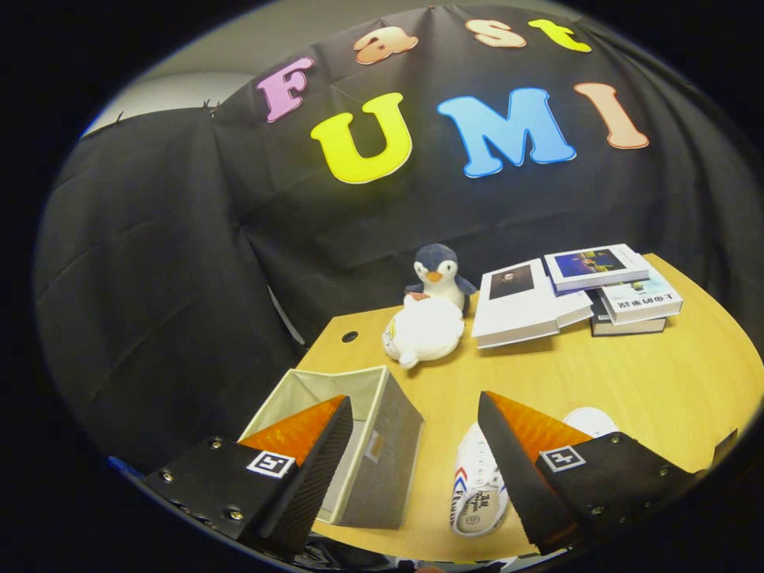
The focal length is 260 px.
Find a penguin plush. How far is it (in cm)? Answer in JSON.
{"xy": [435, 265], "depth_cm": 57.9}
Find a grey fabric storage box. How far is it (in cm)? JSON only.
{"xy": [372, 478], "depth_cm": 21.5}
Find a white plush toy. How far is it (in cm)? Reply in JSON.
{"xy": [422, 333], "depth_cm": 51.5}
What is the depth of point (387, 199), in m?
0.76
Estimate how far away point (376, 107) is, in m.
0.59
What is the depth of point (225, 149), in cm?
70.2
